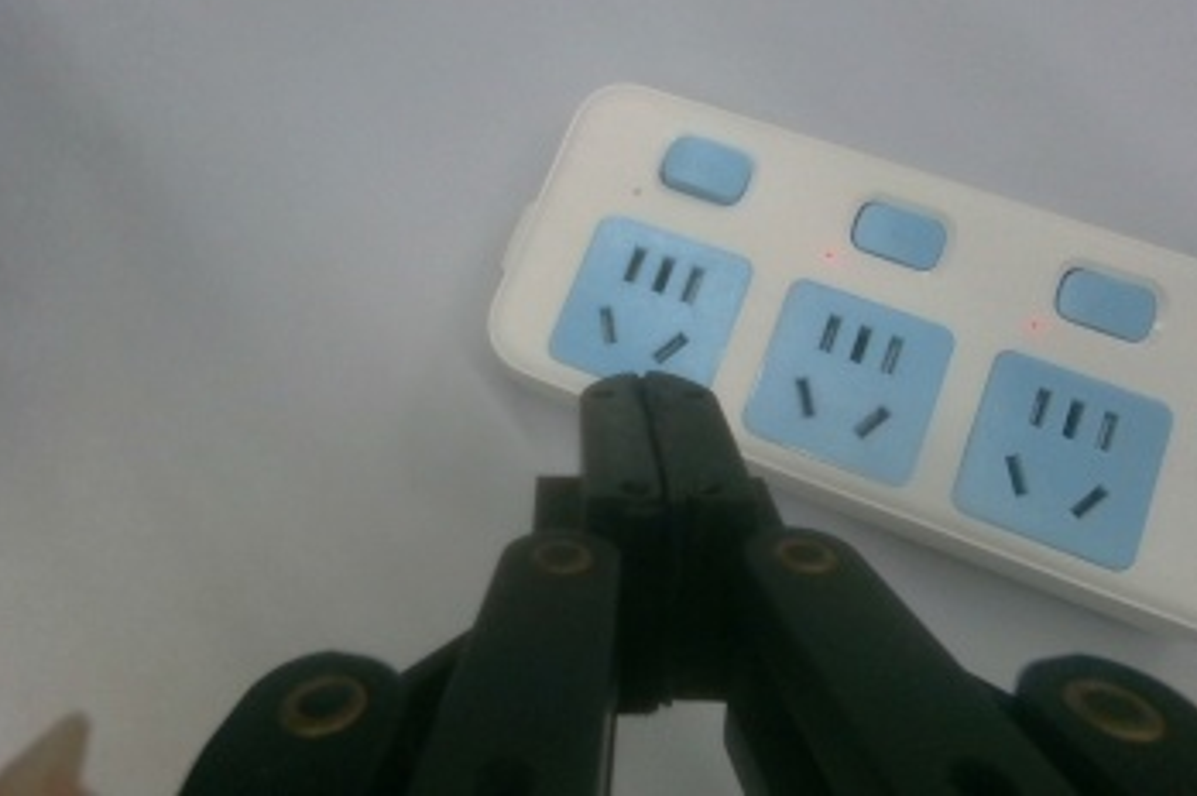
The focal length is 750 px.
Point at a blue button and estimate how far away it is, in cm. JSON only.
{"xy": [704, 169], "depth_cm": 15.9}
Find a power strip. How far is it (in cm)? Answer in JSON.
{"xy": [1013, 379], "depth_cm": 14.5}
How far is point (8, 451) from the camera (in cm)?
19.4
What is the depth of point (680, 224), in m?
0.159
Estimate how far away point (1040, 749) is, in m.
0.054
